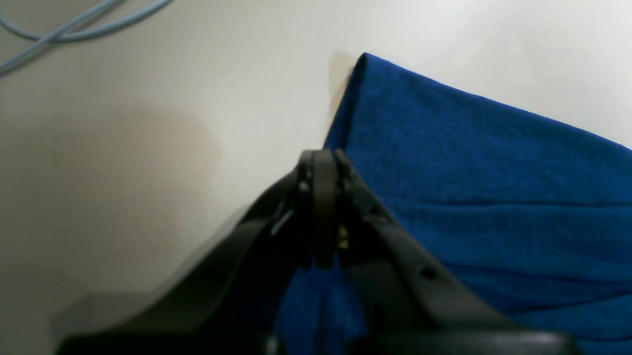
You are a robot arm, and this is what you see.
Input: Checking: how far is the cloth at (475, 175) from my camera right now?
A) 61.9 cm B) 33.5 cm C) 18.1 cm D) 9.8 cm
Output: C) 18.1 cm
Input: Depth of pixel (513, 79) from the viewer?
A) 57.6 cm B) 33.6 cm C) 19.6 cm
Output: C) 19.6 cm
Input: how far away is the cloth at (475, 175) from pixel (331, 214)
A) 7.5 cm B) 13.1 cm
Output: B) 13.1 cm
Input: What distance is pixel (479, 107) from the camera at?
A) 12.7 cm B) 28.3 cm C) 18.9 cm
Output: C) 18.9 cm
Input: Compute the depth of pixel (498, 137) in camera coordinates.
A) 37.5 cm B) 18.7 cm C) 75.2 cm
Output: B) 18.7 cm
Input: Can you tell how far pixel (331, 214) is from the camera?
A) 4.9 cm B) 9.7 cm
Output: B) 9.7 cm
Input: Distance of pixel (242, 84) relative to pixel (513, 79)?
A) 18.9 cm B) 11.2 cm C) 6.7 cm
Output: A) 18.9 cm
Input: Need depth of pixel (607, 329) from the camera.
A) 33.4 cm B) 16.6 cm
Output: B) 16.6 cm
